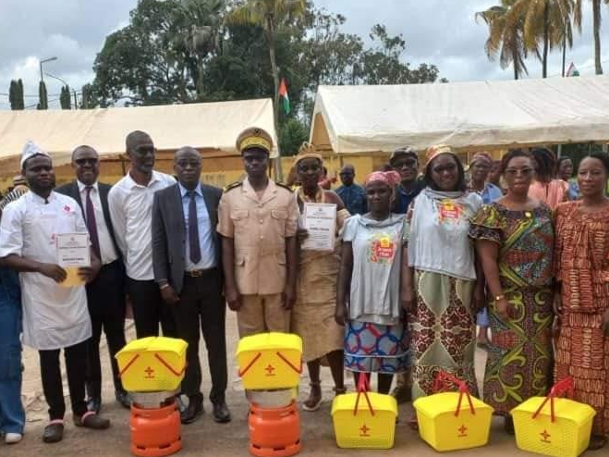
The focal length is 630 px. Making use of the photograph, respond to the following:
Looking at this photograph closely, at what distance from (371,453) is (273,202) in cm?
158

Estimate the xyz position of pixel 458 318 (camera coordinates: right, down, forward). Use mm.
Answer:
(887, 522, 3631)

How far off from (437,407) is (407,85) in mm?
10243

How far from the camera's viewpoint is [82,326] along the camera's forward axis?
3.75m

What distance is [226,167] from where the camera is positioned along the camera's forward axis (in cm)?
1576

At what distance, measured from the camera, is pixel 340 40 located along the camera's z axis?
3772 cm

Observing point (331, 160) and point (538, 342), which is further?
point (331, 160)

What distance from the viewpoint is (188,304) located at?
3.94 meters

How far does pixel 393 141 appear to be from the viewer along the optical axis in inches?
417

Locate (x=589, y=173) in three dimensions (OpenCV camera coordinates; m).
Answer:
(1.48, -0.28, 3.39)

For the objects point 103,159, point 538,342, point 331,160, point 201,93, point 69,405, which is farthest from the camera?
point 201,93

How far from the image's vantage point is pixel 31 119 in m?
13.9

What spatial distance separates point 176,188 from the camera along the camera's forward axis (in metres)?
3.89

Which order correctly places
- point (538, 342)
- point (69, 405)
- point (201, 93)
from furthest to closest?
point (201, 93) > point (69, 405) > point (538, 342)

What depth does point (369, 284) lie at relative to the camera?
3800 mm

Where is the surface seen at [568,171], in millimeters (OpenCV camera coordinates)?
(3389, -715, 8334)

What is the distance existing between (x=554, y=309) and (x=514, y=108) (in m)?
9.16

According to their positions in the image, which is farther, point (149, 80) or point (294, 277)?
point (149, 80)

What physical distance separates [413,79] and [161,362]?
39.8 metres

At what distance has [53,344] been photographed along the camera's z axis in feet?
11.9

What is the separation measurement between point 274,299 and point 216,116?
10.7 meters

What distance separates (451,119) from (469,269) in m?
8.15
